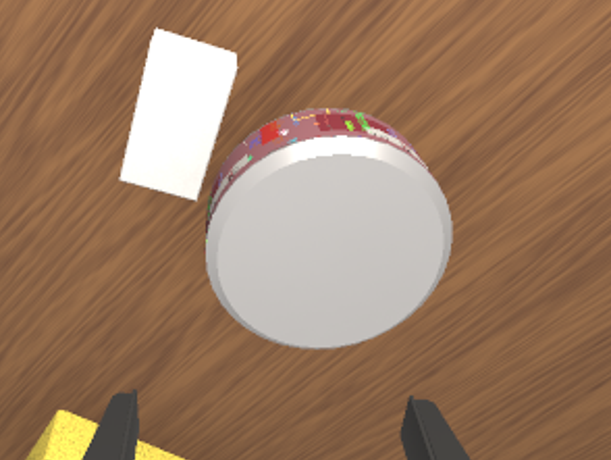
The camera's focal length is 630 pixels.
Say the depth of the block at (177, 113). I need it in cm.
20.4 centimetres or so.
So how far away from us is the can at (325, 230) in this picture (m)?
About 0.214 metres from the camera.
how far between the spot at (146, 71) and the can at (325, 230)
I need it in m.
0.076 metres
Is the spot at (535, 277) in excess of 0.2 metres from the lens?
Yes
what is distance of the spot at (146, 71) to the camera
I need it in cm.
19.7 centimetres, roughly.
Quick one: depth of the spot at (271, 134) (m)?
I'd say 0.216 metres.
